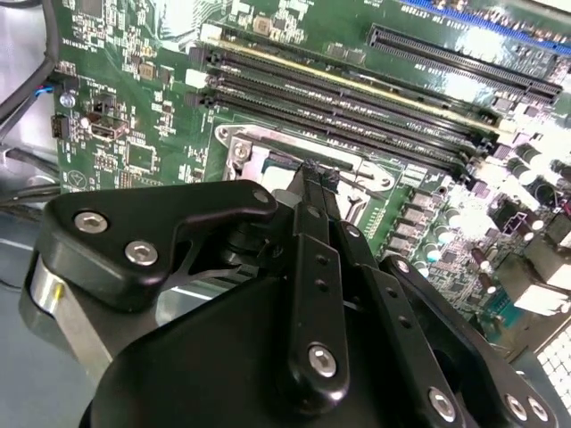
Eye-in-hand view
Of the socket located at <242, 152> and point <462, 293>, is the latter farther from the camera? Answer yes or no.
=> Yes.
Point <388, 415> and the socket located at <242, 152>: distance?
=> About 15.2 cm.
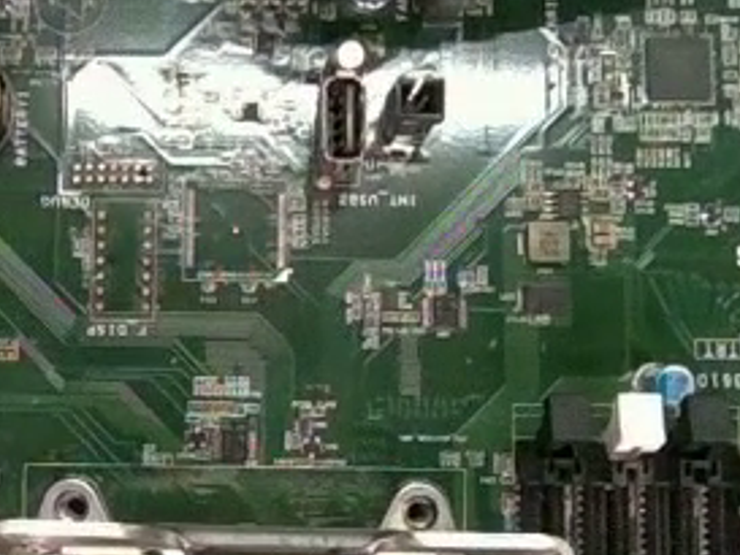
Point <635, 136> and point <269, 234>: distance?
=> About 6.4 cm.
